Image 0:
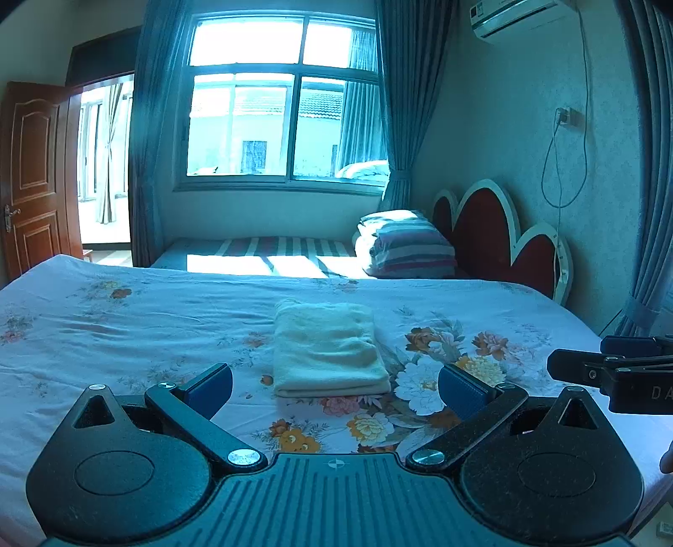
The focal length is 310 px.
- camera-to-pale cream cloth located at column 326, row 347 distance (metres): 0.55
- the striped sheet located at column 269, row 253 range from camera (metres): 1.99
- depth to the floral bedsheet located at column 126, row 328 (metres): 0.55
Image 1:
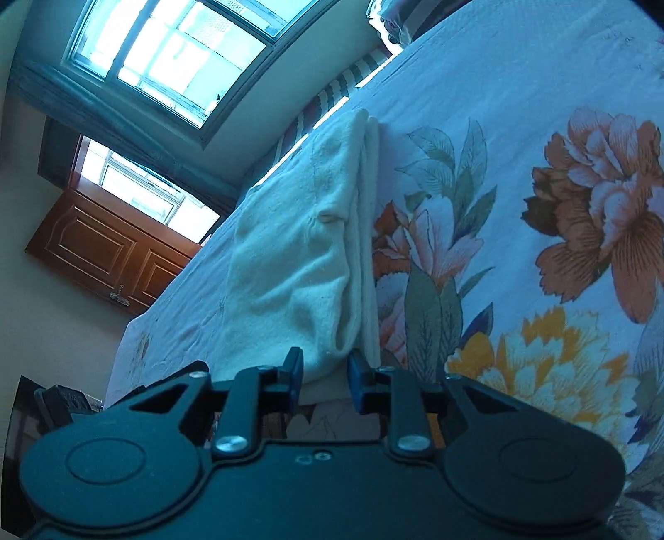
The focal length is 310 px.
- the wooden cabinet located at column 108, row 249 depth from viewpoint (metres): 2.19
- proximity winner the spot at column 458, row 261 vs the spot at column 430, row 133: spot at column 458, row 261
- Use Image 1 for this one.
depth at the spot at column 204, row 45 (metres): 1.45
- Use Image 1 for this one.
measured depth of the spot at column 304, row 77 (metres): 1.55
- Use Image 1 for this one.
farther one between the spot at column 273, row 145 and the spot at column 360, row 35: spot at column 273, row 145
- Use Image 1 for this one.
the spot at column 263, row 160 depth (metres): 1.85
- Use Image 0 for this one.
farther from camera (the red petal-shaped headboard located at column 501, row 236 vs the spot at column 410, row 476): red petal-shaped headboard located at column 501, row 236
